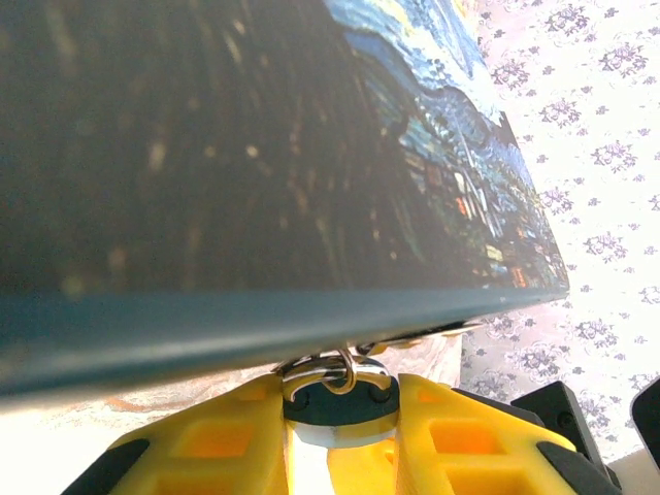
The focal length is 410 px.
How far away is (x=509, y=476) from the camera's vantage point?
57mm

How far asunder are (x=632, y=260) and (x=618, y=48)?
0.866ft

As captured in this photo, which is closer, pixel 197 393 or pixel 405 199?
pixel 405 199

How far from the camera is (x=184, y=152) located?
37 millimetres

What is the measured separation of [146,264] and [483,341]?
0.652 m

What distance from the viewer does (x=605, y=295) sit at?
0.529m

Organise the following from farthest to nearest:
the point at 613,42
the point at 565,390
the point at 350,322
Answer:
1. the point at 613,42
2. the point at 565,390
3. the point at 350,322

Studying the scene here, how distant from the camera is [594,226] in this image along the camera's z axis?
1.732 feet

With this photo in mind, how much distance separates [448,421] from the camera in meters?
0.070

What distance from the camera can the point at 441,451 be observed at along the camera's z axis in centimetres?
6.4

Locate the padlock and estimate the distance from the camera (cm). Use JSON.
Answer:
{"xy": [338, 400], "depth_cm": 8.3}

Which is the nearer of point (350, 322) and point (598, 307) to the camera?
point (350, 322)

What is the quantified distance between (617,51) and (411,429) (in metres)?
0.609

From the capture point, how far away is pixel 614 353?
1.742ft

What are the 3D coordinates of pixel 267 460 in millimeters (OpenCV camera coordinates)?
(-10, 32, 61)

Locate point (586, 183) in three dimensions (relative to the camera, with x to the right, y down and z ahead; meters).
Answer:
(0.331, -0.086, 0.528)

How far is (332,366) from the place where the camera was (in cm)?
8.1
